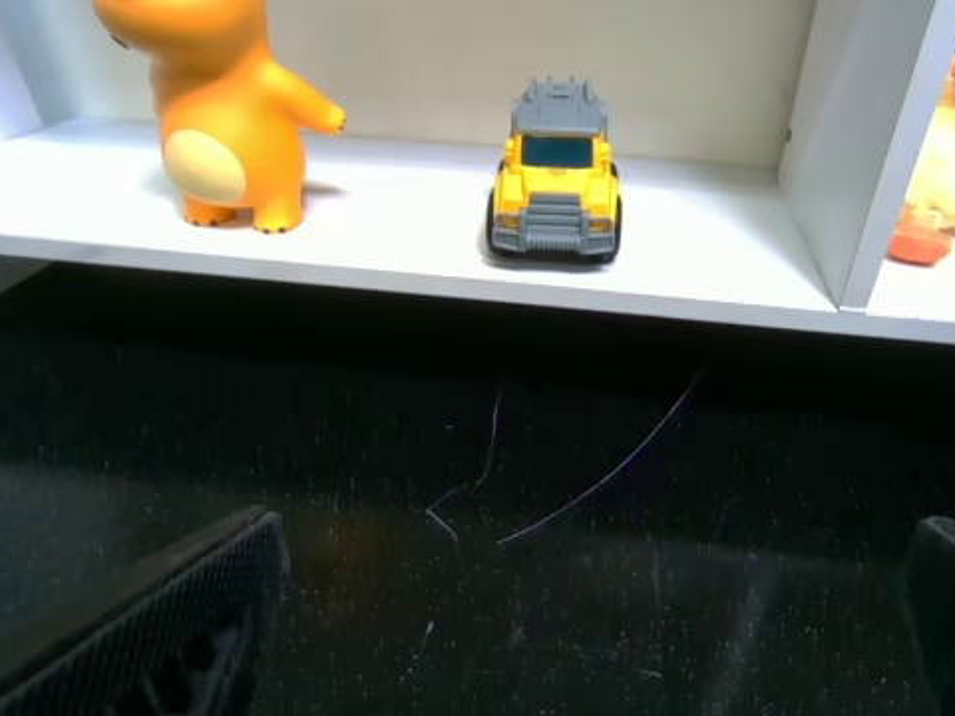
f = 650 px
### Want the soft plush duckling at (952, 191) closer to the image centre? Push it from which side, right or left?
right

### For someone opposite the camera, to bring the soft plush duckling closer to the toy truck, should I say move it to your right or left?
right

